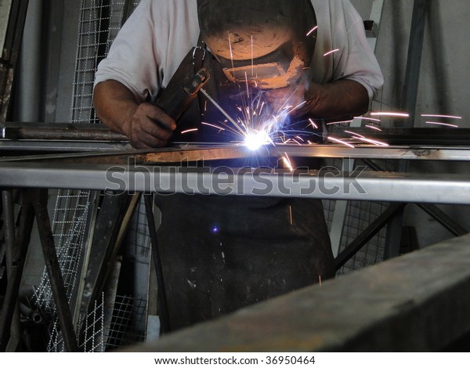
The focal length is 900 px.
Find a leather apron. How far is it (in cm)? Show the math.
Location: (235, 232)
Endpoints: (190, 53), (249, 302)
Size in the image = √((249 − 190)² + (302 − 53)²) = 256 px
True size ≈ 57.4 cm
Depth = focal length × true size / size in the image = 900 × 57.4 / 256 = 201.8 cm
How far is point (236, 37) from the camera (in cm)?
167.3
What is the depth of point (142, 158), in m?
1.754
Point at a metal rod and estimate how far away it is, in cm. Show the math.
Location: (54, 268)
Endpoints: (35, 189), (71, 350)
Size in the image = √((71 − 35)² + (350 − 189)²) = 165 px
True size ≈ 31.9 cm
Depth = focal length × true size / size in the image = 900 × 31.9 / 165 = 174.0 cm
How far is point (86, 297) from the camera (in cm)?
296.1
